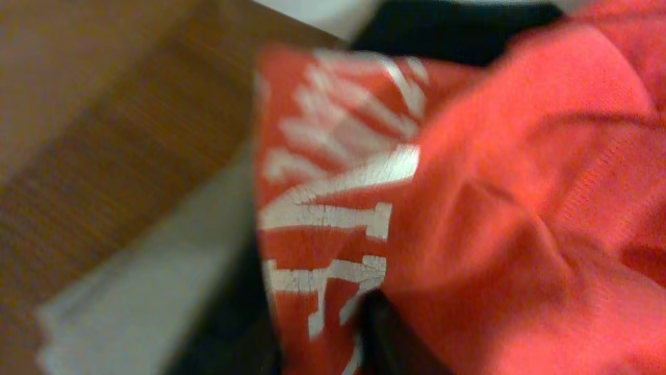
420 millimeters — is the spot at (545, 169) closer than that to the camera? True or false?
true
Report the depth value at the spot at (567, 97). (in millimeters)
I'd estimate 186 millimeters.
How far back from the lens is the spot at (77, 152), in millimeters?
I'd estimate 247 millimeters.
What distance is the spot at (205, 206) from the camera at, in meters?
That's 0.193 meters.
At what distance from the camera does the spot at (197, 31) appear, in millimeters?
The depth is 284 millimeters.
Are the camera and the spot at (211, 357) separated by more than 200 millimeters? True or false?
false
